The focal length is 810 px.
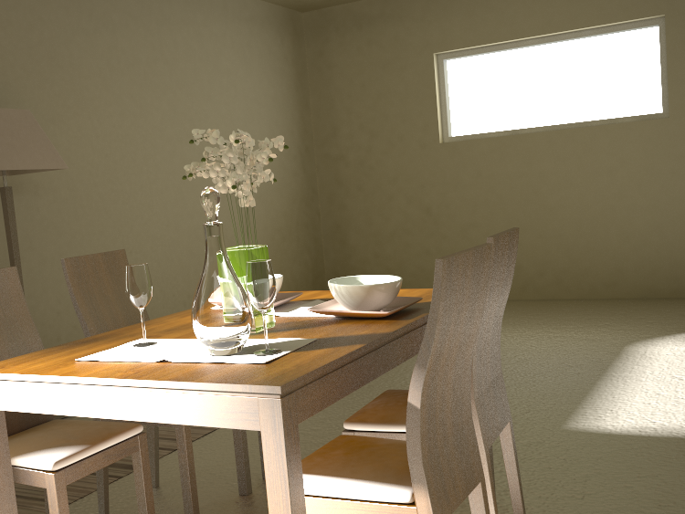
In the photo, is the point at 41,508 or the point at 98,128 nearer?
the point at 41,508

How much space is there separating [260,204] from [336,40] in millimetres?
1952

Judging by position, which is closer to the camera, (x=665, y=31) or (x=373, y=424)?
(x=373, y=424)

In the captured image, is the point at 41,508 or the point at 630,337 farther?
the point at 630,337

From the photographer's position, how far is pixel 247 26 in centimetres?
739

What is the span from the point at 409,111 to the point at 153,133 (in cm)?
275

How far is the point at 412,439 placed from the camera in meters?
1.85

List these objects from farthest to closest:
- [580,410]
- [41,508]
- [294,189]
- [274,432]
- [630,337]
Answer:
[294,189] → [630,337] → [580,410] → [41,508] → [274,432]

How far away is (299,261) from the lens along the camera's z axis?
8.05 meters

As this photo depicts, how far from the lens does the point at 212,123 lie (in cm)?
684

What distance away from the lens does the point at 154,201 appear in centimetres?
615

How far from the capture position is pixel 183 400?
1.81m

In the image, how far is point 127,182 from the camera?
589cm

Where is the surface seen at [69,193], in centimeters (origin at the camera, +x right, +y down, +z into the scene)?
(-183, -43, 539)

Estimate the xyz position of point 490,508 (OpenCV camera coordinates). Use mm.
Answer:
(434, 738, 2366)

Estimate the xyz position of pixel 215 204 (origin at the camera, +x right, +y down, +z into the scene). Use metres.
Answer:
(-0.32, -0.13, 2.02)

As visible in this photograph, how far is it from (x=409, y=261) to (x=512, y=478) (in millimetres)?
5459

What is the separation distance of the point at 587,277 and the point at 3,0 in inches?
204

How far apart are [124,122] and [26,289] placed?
152 centimetres

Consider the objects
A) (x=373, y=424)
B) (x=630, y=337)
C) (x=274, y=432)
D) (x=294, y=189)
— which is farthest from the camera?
(x=294, y=189)

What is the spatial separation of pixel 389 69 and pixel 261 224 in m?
2.00

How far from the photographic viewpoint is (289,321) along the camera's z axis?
252 cm

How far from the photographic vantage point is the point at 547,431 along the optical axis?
373cm
